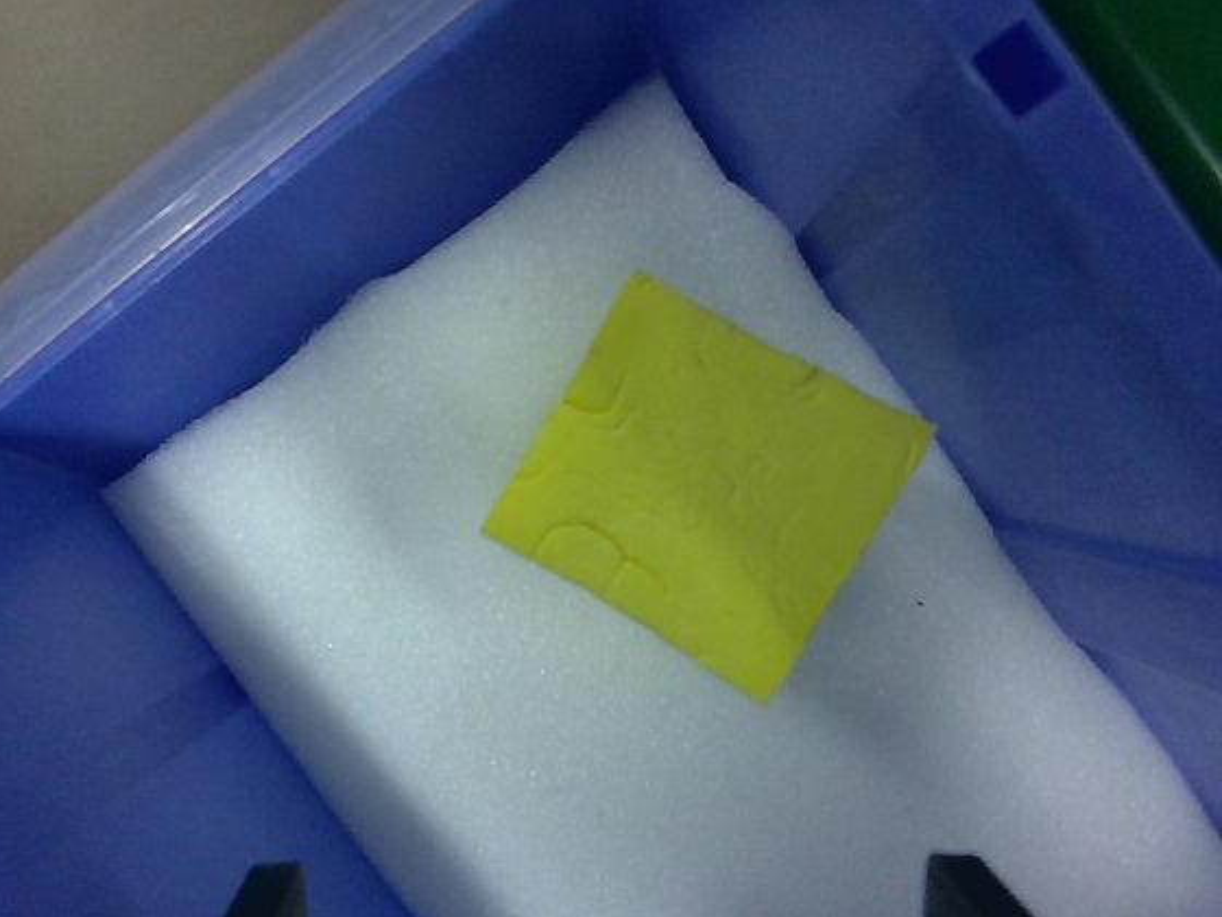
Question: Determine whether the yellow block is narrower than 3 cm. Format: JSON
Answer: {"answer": false}

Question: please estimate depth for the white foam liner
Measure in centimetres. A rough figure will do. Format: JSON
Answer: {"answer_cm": 25}

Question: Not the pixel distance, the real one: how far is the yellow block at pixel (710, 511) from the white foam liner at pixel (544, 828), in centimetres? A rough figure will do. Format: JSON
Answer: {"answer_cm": 11}

